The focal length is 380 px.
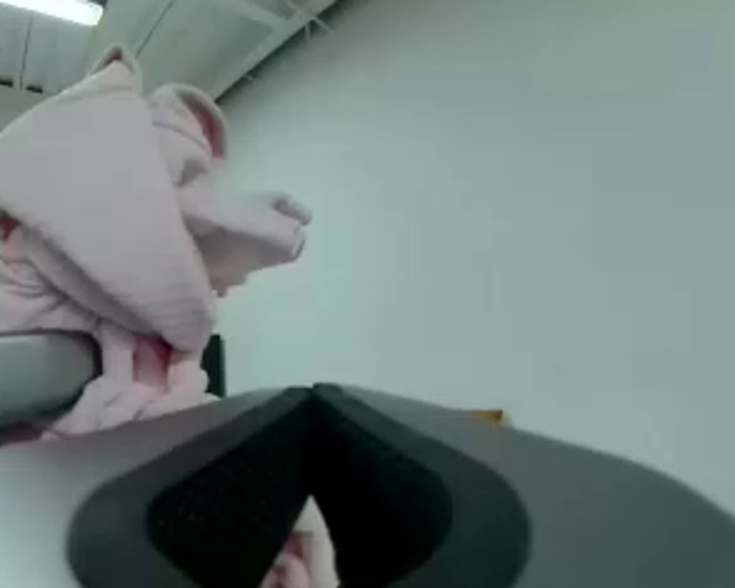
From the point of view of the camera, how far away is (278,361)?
1961 millimetres

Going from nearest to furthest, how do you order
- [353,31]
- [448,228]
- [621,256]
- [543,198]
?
[621,256] → [543,198] → [448,228] → [353,31]

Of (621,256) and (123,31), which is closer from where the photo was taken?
(621,256)

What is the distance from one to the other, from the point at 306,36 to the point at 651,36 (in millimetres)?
1699

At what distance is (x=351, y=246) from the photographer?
1.64m

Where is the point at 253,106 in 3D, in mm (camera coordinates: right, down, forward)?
(-717, -1172, 2105)

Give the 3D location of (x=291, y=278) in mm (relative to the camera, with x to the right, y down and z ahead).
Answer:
(-382, -68, 1895)

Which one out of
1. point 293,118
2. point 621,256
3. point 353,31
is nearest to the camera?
point 621,256

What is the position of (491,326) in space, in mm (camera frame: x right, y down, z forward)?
(407, 115, 1267)

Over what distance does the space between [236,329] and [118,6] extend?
2024mm

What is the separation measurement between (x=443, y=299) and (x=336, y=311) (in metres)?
0.53

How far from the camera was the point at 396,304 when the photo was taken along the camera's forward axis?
1499mm

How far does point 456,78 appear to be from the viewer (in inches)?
49.73

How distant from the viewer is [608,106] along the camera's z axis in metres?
0.96

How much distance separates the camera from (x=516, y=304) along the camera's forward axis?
3.970ft

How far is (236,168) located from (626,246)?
2115 mm

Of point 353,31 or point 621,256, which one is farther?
point 353,31

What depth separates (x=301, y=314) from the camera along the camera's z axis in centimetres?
184.4

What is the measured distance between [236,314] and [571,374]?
5.853 ft

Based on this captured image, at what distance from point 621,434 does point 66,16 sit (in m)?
2.54

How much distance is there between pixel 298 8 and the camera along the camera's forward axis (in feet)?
4.96

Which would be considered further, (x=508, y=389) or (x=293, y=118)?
(x=293, y=118)

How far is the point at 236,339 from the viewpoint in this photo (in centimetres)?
221.9
